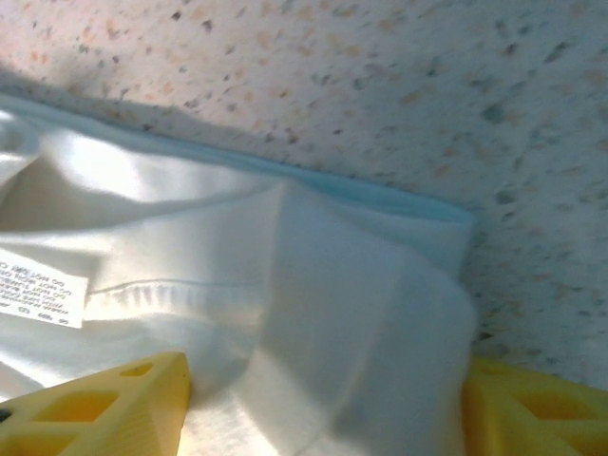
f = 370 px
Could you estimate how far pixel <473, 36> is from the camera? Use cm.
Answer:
7.1 cm
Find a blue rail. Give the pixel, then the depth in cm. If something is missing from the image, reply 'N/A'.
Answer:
N/A
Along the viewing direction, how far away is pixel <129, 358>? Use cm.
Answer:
10.2 cm
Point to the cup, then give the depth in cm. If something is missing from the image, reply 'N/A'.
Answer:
N/A
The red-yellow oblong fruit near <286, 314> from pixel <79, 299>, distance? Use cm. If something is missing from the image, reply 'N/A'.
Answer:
N/A
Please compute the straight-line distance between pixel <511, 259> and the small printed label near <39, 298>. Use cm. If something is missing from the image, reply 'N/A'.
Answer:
12.0 cm
